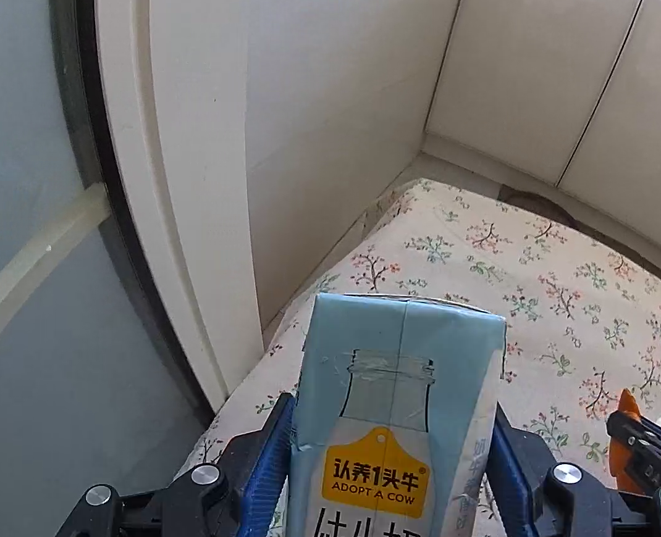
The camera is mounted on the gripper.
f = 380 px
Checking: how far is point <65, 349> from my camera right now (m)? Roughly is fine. 0.14 metres
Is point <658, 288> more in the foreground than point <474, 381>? no
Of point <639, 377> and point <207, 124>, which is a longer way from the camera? point <639, 377>
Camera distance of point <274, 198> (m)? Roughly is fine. 0.47 metres
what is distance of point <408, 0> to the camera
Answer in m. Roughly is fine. 0.52 metres
